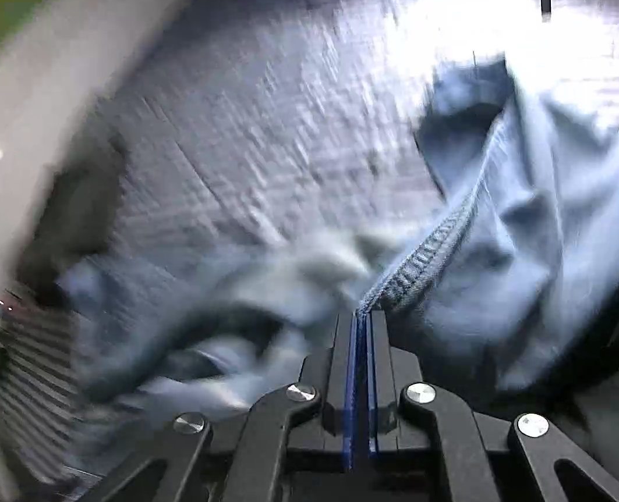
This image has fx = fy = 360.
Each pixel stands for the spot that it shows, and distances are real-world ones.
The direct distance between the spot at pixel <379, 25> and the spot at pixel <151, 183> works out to 423 mm.
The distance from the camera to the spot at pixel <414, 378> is 83 mm.
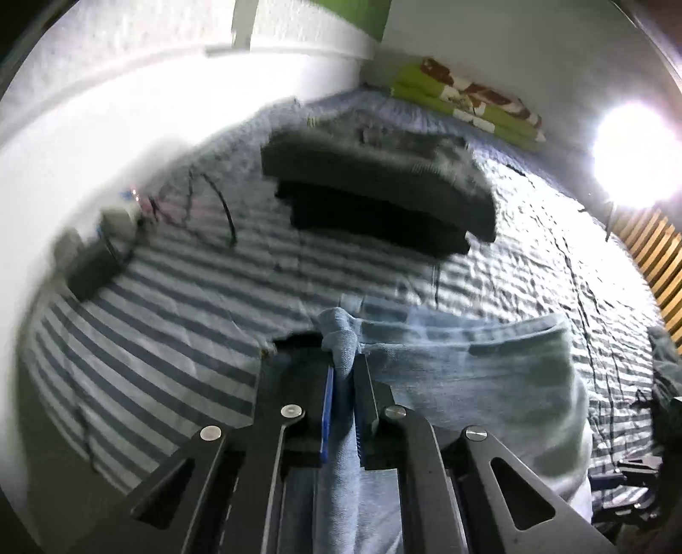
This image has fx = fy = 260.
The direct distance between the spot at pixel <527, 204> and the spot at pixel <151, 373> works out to 719 mm.
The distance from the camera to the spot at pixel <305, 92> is 753 mm.
